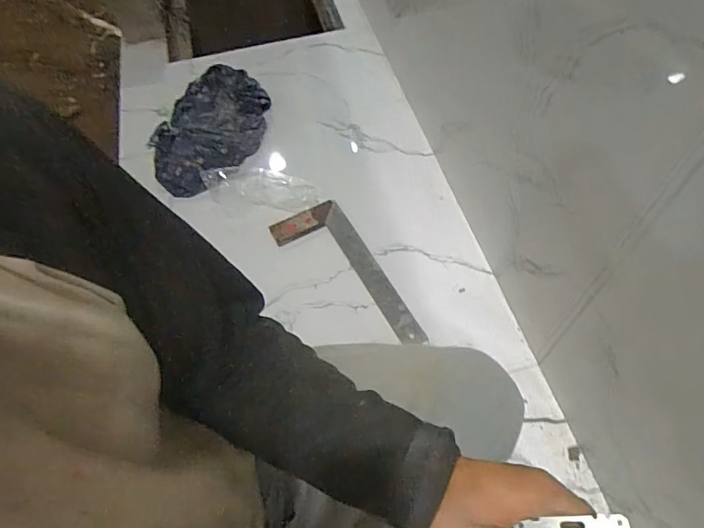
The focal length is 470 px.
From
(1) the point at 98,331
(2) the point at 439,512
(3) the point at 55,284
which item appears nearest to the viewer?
(3) the point at 55,284

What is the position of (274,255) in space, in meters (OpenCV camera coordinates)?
(-0.134, -0.015, 0.812)

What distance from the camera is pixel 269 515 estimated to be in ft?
1.404

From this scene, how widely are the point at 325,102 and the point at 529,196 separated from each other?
61.4 centimetres

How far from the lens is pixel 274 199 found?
87.9 centimetres

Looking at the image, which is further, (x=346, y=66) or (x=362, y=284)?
(x=346, y=66)

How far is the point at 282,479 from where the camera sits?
44.2 centimetres

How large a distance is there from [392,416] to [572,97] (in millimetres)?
352

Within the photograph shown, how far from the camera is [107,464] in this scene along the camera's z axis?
0.226 meters

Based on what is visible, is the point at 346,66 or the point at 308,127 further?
the point at 346,66

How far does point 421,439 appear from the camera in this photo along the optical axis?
0.361m

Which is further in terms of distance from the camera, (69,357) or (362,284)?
(362,284)

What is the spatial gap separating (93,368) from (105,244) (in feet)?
0.333

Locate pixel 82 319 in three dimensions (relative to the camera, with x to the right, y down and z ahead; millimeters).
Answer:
(-123, 25, 215)

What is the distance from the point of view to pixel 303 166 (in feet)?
3.228

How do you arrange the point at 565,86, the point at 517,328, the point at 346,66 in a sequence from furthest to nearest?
the point at 346,66
the point at 517,328
the point at 565,86

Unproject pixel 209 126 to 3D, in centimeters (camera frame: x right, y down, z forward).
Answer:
(-27.6, -26.8, 91.7)

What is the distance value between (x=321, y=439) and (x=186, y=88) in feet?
2.975

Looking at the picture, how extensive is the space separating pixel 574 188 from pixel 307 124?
0.639 metres

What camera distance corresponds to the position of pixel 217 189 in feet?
2.921

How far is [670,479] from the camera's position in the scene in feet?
1.661

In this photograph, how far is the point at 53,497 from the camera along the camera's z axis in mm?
202

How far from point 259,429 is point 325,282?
0.440 m
